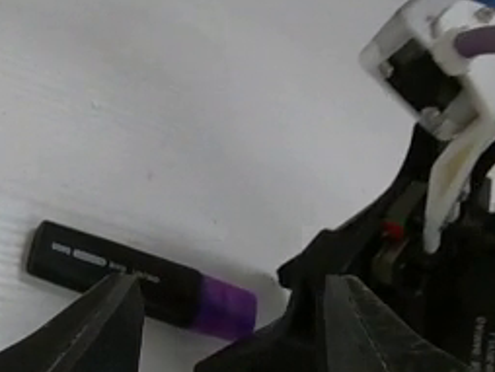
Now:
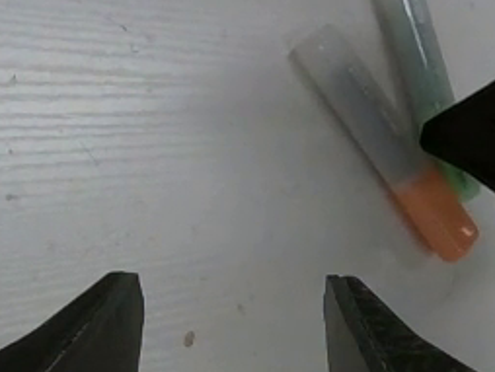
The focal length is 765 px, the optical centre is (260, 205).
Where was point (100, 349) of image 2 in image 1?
on the gripper
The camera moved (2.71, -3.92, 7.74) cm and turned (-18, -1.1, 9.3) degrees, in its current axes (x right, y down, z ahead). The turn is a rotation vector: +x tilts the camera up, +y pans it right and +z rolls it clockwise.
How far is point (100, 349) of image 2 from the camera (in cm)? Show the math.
In image 1: it moves with the camera, so can't triangulate
Estimated depth ≈ 11.3 cm
